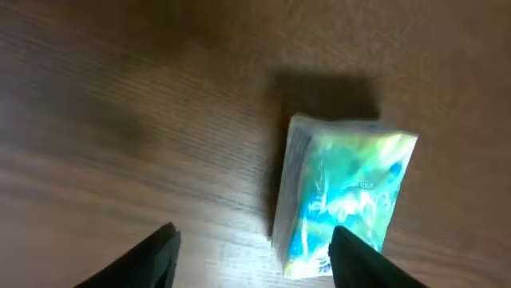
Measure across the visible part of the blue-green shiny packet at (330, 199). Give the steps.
Physical span ≈ 5.4 cm
Edges: (280, 191), (393, 209)
Span in the image = √((393 − 280)² + (209 − 191)²) = 114 px
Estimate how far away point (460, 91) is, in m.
0.142
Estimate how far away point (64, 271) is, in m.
0.121
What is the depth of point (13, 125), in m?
0.097
